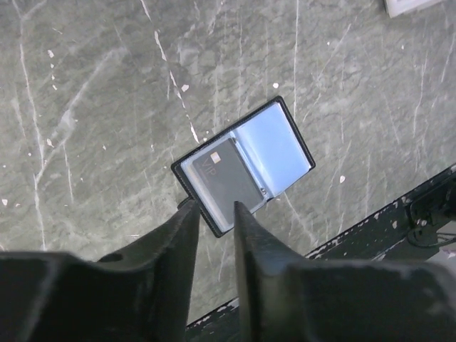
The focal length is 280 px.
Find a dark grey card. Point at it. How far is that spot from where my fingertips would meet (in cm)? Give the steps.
Where the fingertips would meet: at (229, 208), depth ≈ 14.9 cm
Dark grey card: at (226, 182), depth ≈ 32.0 cm
Forward = object depth − fingertip depth = 32.0 − 14.9 = 17.1 cm
Right of the fingertips ≈ -0.2 cm
Down from the fingertips ≈ -0.8 cm
Distance = √(forward² + right² + down²) = √(17.1² + (-0.2)² + (-0.8)²) = 17.1 cm
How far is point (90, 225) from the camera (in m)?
0.283
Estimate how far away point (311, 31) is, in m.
0.352
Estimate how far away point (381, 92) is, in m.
0.399
